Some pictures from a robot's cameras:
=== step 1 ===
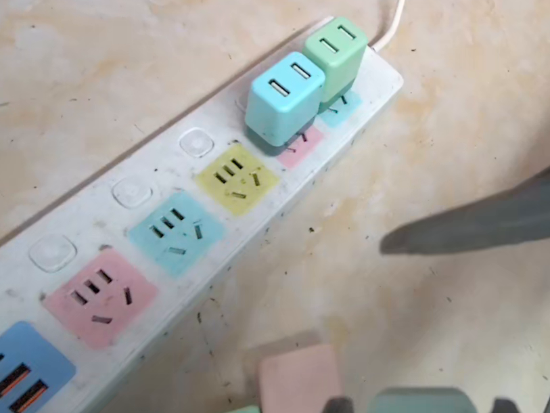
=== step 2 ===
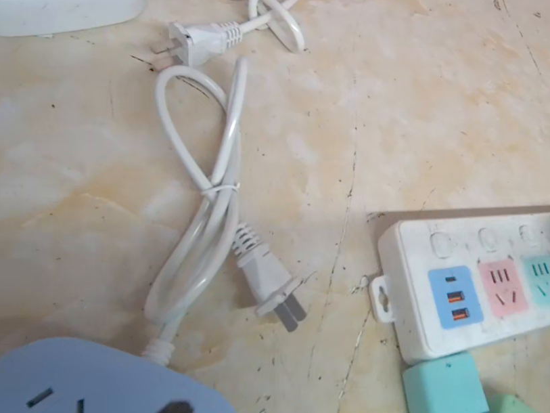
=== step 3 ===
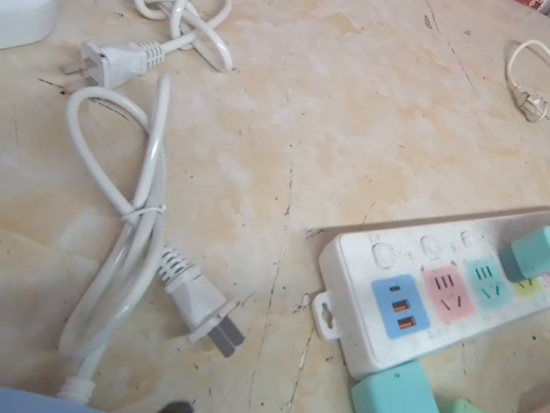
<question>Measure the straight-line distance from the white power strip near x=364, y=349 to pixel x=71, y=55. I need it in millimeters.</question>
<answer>237</answer>
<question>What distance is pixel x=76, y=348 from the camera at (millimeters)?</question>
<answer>236</answer>
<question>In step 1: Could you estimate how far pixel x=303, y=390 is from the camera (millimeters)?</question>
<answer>244</answer>
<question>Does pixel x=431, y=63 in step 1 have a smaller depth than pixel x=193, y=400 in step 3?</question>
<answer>no</answer>
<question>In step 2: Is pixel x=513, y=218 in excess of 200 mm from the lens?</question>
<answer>yes</answer>
